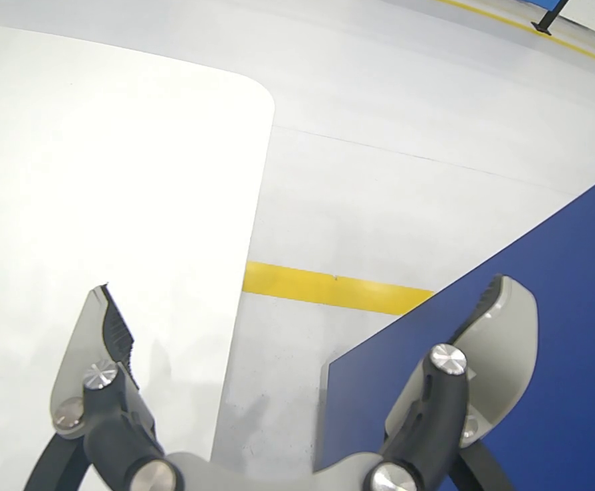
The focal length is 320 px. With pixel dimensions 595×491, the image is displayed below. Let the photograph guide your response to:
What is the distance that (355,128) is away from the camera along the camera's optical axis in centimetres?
135.4

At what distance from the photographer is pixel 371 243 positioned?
1.07 metres

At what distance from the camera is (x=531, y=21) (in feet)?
7.96

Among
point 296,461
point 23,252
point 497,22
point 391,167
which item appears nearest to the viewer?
point 23,252

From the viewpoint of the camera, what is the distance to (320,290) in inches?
37.75

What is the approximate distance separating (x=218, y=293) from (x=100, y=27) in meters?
1.73

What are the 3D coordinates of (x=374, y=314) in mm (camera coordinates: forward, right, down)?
(956, 233, 211)

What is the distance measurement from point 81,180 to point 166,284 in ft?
0.39

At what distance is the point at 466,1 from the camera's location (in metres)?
2.44

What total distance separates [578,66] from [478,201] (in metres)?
1.95

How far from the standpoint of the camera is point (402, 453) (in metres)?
0.06

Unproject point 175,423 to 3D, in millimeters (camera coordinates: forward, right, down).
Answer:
(179, -72, 106)

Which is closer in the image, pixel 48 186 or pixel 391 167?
pixel 48 186

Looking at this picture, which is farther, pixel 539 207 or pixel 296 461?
pixel 539 207

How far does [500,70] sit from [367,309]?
1825mm

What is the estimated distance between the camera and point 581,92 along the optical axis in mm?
2015

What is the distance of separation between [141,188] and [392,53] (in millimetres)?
1865

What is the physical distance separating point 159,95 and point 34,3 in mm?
1807

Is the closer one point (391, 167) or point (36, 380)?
point (36, 380)

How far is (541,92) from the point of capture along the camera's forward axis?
6.137ft

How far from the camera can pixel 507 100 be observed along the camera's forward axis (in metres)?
1.73

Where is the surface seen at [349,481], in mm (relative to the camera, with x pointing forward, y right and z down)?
(58, 10, 46)

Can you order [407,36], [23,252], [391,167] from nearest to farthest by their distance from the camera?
[23,252] < [391,167] < [407,36]
